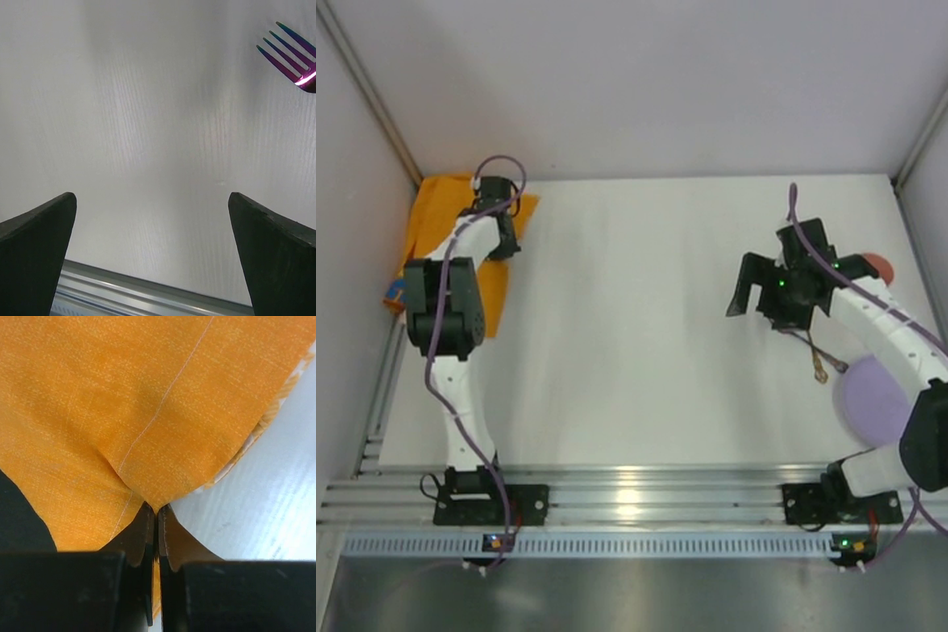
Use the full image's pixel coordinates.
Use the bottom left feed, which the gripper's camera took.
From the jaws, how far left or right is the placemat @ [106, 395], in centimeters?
2.8 cm left
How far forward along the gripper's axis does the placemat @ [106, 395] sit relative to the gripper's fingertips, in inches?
~1.5 in
